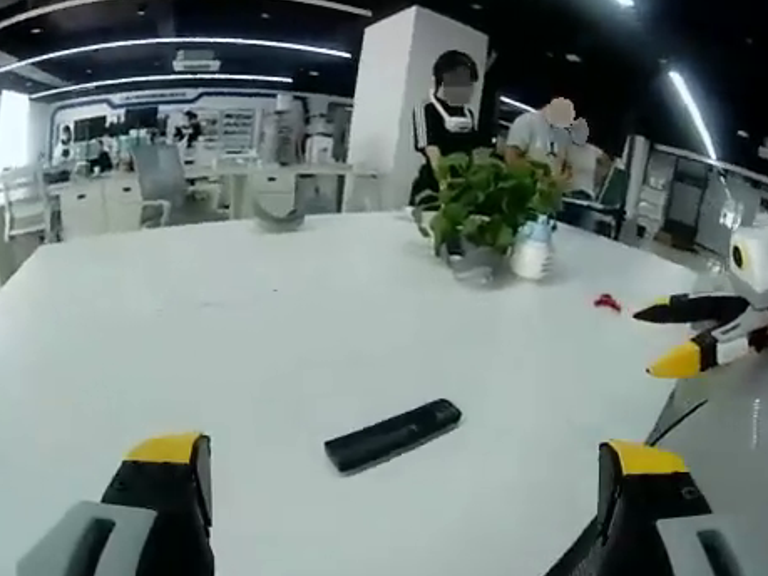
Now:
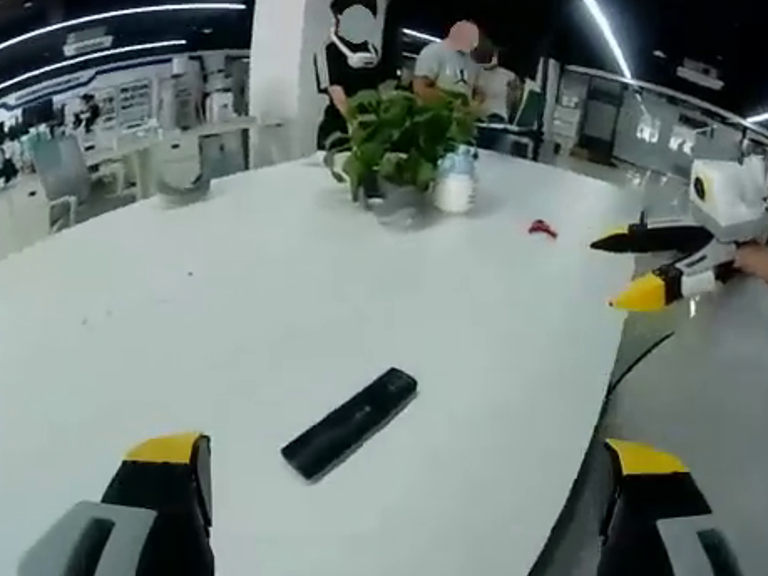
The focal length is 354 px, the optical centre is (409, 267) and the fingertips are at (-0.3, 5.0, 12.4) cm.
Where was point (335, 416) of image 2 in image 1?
[381, 426]
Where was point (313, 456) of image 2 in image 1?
[351, 456]
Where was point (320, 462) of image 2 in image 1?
[356, 462]
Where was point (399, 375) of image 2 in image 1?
[446, 406]
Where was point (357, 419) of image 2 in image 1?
[401, 433]
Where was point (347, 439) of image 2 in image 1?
[387, 447]
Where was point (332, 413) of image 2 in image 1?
[379, 424]
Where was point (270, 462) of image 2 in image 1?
[311, 454]
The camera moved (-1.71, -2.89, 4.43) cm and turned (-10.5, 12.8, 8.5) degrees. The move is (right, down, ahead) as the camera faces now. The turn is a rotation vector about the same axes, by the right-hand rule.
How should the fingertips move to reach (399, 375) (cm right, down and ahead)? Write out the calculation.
In image 1: (446, 406)
Lens distortion: too large to triangulate
Depth ≈ 34.8 cm
Right of the camera ≈ -1.1 cm
Down from the camera ≈ 11.0 cm
Offset = (right, down, depth) − fingertips = (-1.1, 11.0, 34.8) − (-0.3, 5.0, 12.4) = (-0.8, 6.0, 22.4) cm
Between the fingers? no
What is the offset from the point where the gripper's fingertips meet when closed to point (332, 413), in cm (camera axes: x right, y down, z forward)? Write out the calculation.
In image 1: (379, 424)
Lens distortion: small
Corrected for the turn = (379, 424) rotated by (10.5, -12.8, -8.5) degrees = (320, 364)
Shift in y = 364 − 413 = -49 px
Pixels from centre = 364 − 267 = 97 px
Depth = (focal length × move down − pixels from centre × move ahead) ÷ shift = (354 × (-2.89) − 97 × 4.43) ÷ (-49) = (-1023.06 − 429.71) ÷ (-49) = -1452.77 ÷ (-49) = 29.6 cm
Right of the camera ≈ -7.0 cm
Down from the camera ≈ 13.2 cm
Offset = (right, down, depth) − fingertips = (-7.0, 13.2, 29.6) − (-0.3, 5.0, 12.4) = (-6.7, 8.2, 17.2) cm
Between the fingers? no
